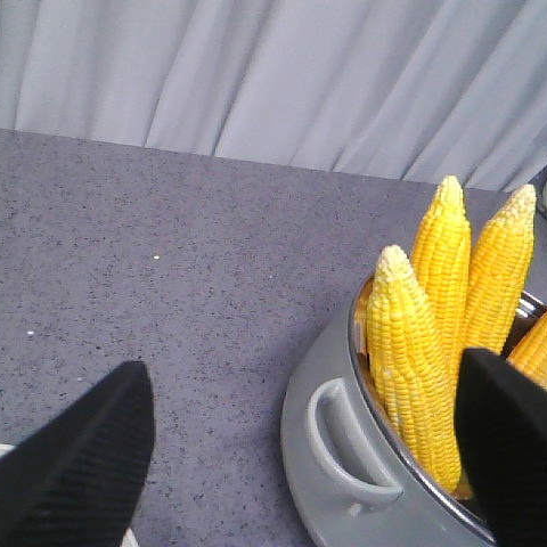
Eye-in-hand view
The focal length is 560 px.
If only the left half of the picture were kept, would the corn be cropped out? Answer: yes
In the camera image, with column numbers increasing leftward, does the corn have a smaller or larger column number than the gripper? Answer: smaller
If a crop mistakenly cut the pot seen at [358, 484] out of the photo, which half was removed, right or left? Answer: right
